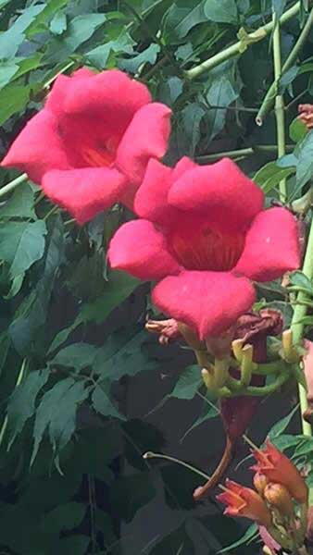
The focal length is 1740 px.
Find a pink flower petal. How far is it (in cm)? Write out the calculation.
Location: (99, 97)
Edge pixels: (50, 92), (150, 101)
Apparent span = sqrt((150 - 50)**2 + (101 - 92)**2) = 100 px
True span ~ 3.5 cm
Depth = focal length * true span / apparent span = 1740 * 3.5 / 100 = 60.9 cm
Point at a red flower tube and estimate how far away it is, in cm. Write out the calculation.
Location: (205, 241)
Edge pixels: (134, 206), (281, 275)
Apparent span = sqrt((281 - 134)**2 + (275 - 206)**2) = 162 px
True span ~ 5.2 cm
Depth = focal length * true span / apparent span = 1740 * 5.2 / 162 = 55.9 cm
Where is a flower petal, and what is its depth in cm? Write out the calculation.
Location: (205, 300)
Edge pixels: (152, 297), (253, 302)
Apparent span = sqrt((253 - 152)**2 + (302 - 297)**2) = 101 px
True span ~ 3.2 cm
Depth = focal length * true span / apparent span = 1740 * 3.2 / 101 = 55.1 cm
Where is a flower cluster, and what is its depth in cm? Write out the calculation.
Location: (271, 499)
Edge pixels: (253, 450), (293, 550)
Apparent span = sqrt((293 - 253)**2 + (550 - 450)**2) = 108 px
True span ~ 3.7 cm
Depth = focal length * true span / apparent span = 1740 * 3.7 / 108 = 59.6 cm
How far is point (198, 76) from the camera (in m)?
0.835
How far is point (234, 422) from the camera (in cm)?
63.0
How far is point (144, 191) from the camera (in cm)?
57.0
